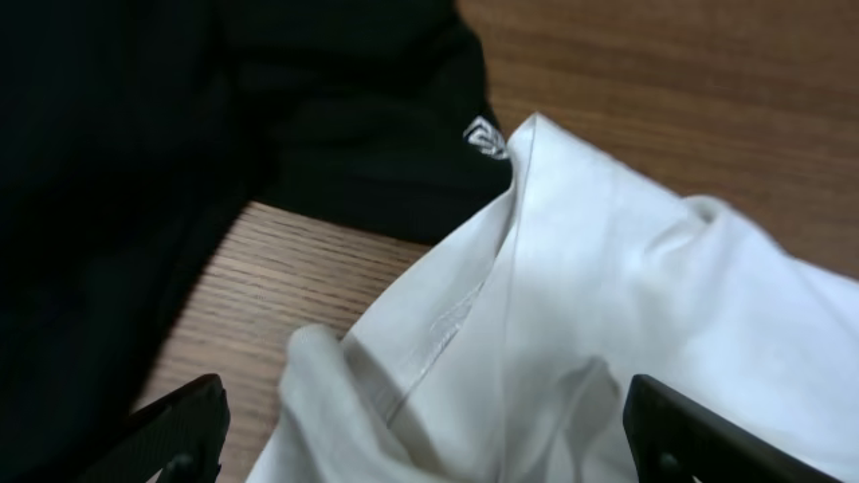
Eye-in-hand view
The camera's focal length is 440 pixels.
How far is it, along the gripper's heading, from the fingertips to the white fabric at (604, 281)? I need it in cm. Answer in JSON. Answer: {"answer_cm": 3.6}
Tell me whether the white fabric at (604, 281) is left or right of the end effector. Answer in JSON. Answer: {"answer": "right"}
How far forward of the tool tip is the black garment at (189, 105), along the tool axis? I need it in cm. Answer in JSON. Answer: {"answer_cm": 4.8}
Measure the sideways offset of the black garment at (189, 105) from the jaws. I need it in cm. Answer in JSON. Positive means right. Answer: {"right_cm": -6.3}
